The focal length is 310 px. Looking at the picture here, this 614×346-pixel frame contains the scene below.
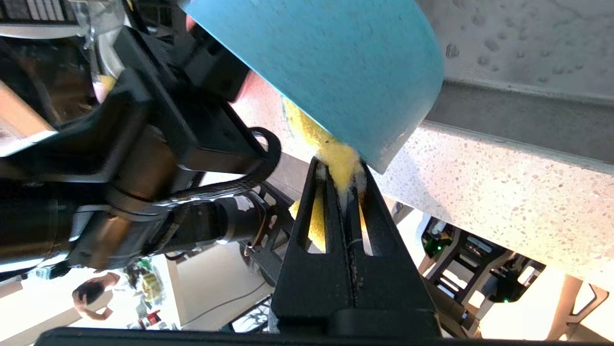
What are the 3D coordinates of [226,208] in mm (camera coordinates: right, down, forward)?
(-145, 60, 552)

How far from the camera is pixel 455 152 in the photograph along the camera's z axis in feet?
1.019

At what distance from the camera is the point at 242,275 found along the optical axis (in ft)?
6.223

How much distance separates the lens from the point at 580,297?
0.836 meters

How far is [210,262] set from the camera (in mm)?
2073

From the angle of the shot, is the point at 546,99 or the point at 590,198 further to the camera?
the point at 546,99

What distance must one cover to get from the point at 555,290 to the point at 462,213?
0.774 meters

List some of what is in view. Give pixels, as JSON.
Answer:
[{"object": "sponge", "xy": [336, 155]}]

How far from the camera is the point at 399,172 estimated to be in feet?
1.193

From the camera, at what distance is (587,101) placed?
0.380 metres

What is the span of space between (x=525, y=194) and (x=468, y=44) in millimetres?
290

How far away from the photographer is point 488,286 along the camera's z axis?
1.030 meters

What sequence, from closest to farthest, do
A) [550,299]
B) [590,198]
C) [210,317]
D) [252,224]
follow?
[590,198] < [252,224] < [550,299] < [210,317]

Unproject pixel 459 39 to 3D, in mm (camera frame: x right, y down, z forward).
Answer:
(235, -209, 473)

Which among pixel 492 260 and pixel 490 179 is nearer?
pixel 490 179

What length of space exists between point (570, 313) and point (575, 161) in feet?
2.942

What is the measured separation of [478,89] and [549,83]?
0.272 feet

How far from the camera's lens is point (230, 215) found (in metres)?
0.552
